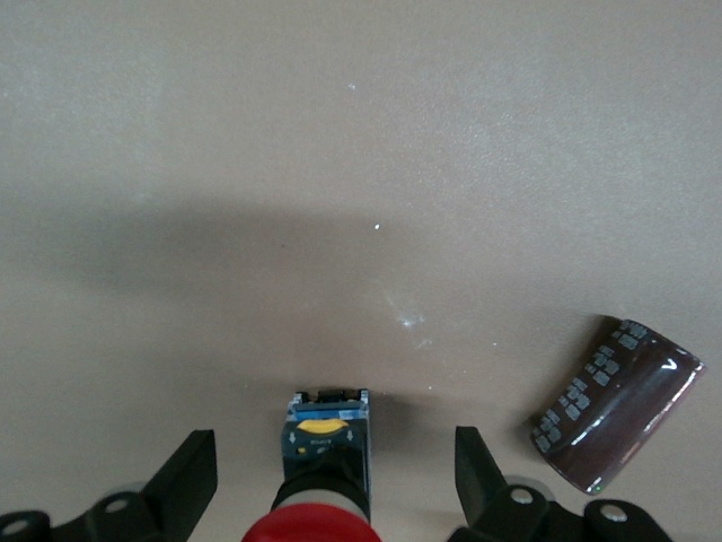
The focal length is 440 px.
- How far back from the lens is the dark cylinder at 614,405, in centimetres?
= 15.5
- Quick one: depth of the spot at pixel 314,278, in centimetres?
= 16.6
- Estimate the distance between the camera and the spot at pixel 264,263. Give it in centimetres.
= 16.5
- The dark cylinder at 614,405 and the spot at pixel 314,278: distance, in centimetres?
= 11.8
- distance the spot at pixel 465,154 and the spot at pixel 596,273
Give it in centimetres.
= 6.8
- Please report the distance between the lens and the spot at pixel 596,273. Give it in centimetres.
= 16.7
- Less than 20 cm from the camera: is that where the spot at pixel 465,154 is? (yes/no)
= Yes.
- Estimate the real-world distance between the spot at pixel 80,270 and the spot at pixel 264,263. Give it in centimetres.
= 7.0
